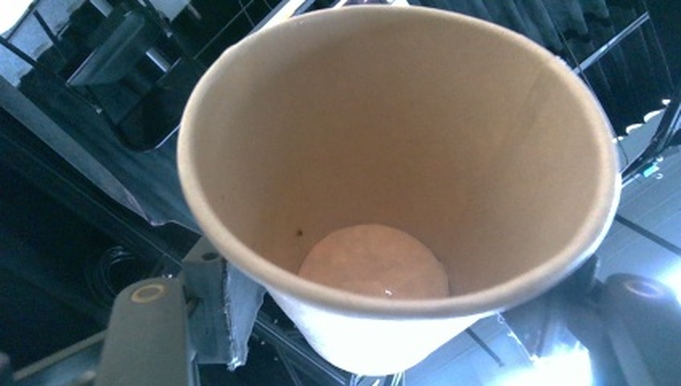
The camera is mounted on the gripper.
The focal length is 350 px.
How much farther into the scene does the surface at (672, 219) lie than the surface at (204, 303)? A rough figure will do. Spell it out.
Answer: two hundred twenty-four centimetres
How far is the surface at (204, 303) to the surface at (672, 219)? A rough figure will do. Spell it out.
Answer: three hundred seventeen centimetres
Distance from camera to the surface at (680, 208): does it exceed 90 centimetres? Yes or no?
Answer: yes
Work out how far the surface at (678, 232) is from the camera's viewpoint. A rough figure will do. Spell it out.
Answer: two hundred thirty-one centimetres
Is the surface at (673, 219) more than 110 centimetres from where the picture was taken? Yes or no?
Answer: yes
Between the surface at (673, 219) and the surface at (678, 232), how far is it? A rough figure will do. Spell it out.
Answer: nine centimetres
